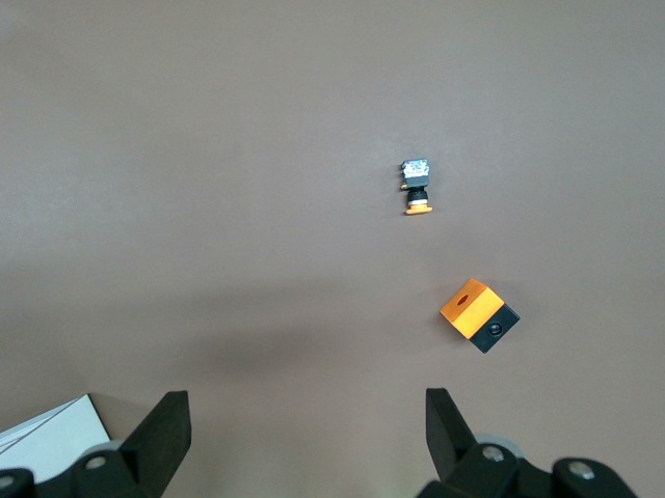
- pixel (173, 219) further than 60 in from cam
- No
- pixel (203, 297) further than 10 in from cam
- Yes
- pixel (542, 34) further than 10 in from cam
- Yes
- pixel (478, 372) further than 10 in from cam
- Yes
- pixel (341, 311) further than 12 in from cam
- Yes
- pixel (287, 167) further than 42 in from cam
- No
